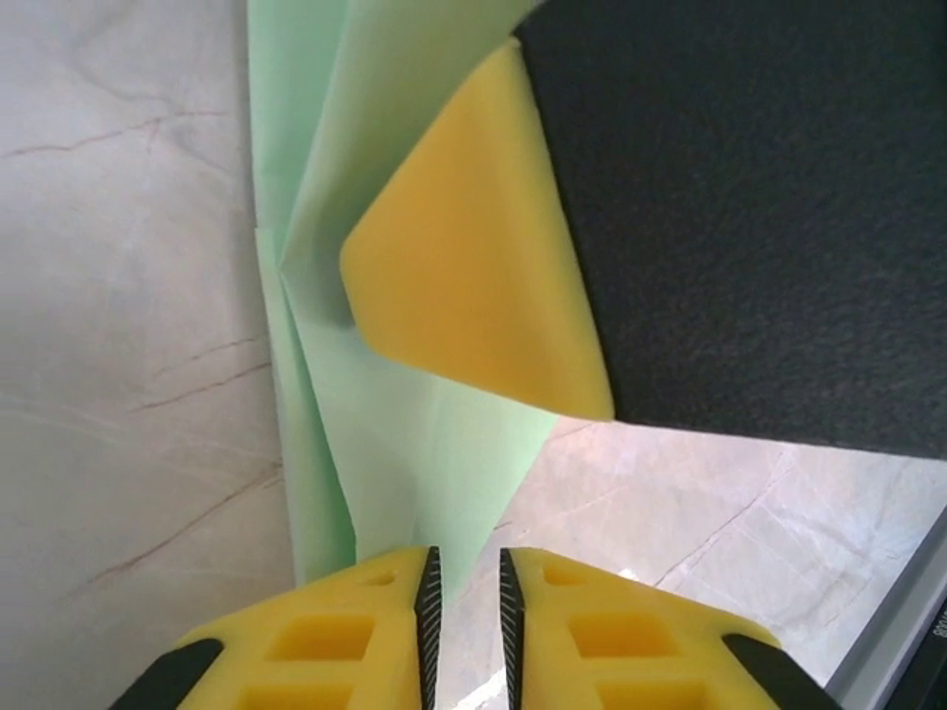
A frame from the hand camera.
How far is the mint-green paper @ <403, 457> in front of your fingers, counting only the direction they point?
13mm.
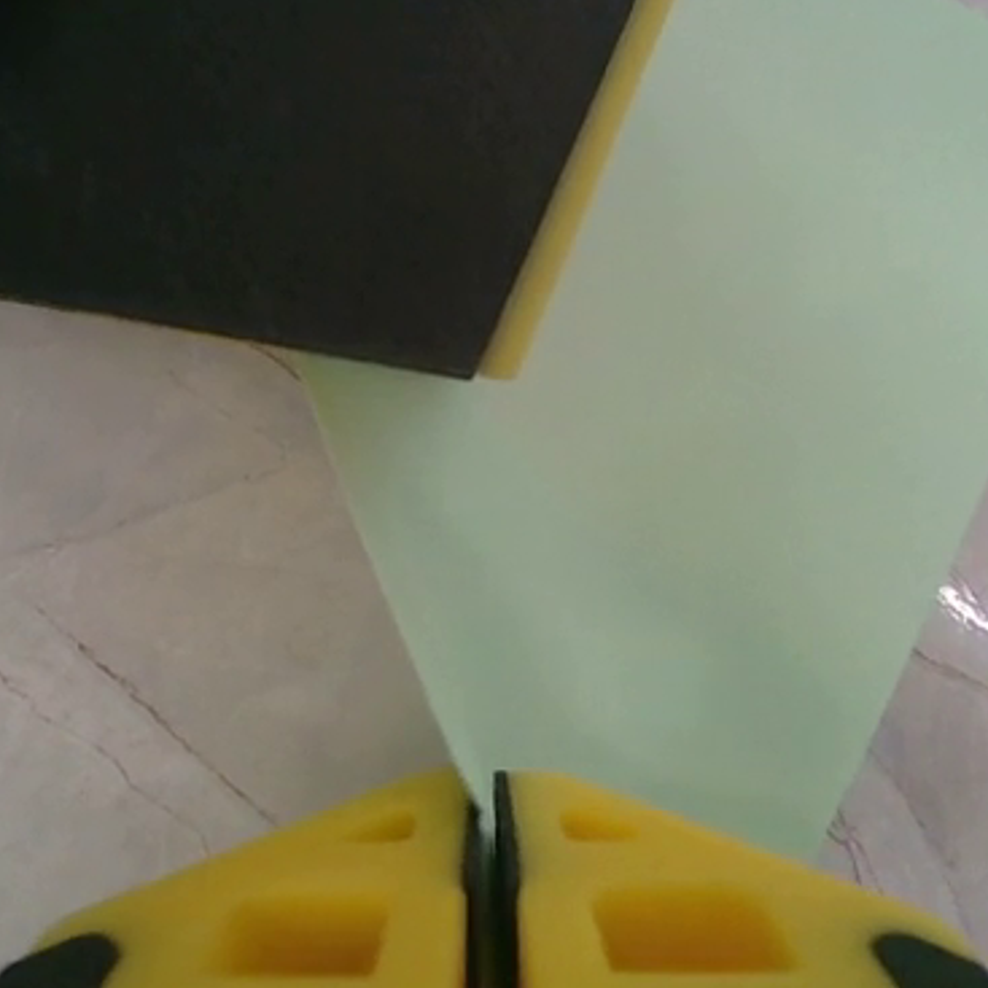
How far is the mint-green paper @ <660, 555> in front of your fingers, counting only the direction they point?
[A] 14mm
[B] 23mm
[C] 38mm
C
